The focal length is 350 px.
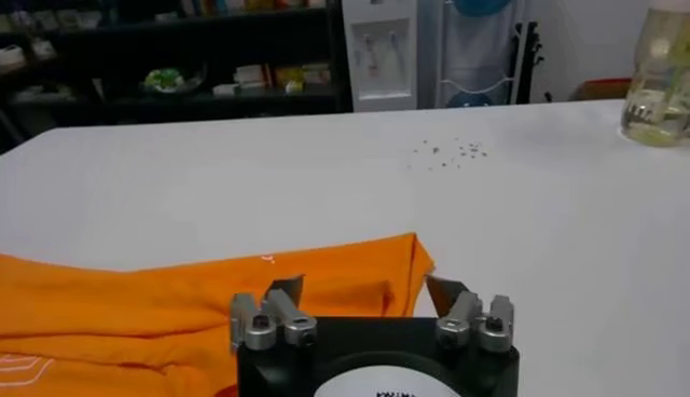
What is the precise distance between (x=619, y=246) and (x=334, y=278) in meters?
0.283

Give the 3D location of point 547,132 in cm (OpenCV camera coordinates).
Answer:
(30.5, -10.4, 54.0)

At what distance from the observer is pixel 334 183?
0.494 meters

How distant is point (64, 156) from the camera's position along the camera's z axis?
680 mm

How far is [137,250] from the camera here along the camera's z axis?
429 millimetres

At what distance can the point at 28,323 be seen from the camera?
35.4 cm

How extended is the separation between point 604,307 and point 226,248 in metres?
0.379

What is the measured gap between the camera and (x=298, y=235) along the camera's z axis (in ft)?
1.366

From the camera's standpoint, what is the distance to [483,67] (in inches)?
72.71

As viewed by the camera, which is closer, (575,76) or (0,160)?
(0,160)

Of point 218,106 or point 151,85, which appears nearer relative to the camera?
point 151,85

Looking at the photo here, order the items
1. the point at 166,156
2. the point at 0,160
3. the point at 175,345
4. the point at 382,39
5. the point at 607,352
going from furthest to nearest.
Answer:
the point at 382,39 > the point at 0,160 > the point at 166,156 > the point at 175,345 > the point at 607,352

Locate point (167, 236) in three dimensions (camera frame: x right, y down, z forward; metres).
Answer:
(-0.229, 0.046, 0.444)

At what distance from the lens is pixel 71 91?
2.220 m

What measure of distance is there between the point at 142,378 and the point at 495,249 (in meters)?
0.343

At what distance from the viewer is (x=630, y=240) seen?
35.1 cm

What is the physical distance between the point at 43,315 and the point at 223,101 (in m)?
1.683

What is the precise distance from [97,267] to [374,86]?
4.683ft

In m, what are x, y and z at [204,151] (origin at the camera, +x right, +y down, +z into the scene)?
(-0.257, -0.086, 0.625)

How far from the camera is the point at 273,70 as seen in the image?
1949mm

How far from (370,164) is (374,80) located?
1.206 metres

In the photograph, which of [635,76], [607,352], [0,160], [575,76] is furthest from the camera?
[575,76]

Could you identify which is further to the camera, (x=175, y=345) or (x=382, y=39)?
(x=382, y=39)
